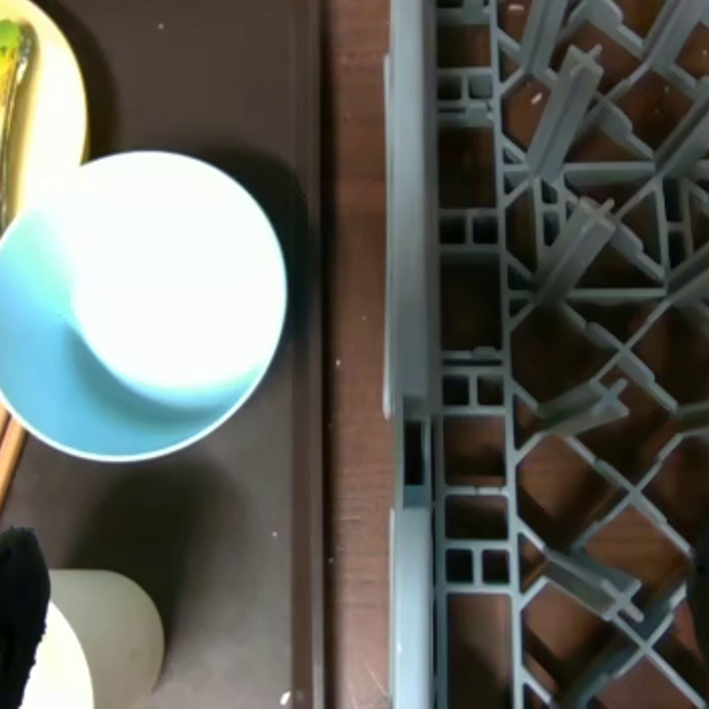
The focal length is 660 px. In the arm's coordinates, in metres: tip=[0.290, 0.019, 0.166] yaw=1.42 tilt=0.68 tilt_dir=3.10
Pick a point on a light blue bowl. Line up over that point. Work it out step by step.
Light blue bowl: pixel (133, 285)
Spot straight below the gripper: (381, 550)
Error right in the image ≈ -0.114 m
Error up in the image ≈ 0.105 m
Image right, in the arm's axes = (cos(yaw), sin(yaw)) = (cos(1.42), sin(1.42)) = (0.150, 0.989)
Image up, in the arm's axes = (-sin(yaw), cos(yaw)) = (-0.989, 0.150)
Move = error right × image right + error up × image up = -0.114 × (0.150, 0.989) + 0.105 × (-0.989, 0.150) = (-0.121, -0.097) m
Target = tip + move = (0.290, 0.019) + (-0.121, -0.097) = (0.169, -0.078) m
Length of the move = √((-0.121)² + (-0.097)²) = 0.155 m
Lined up already (within 0.02 m)? 0.155 ≥ 0.02, so no
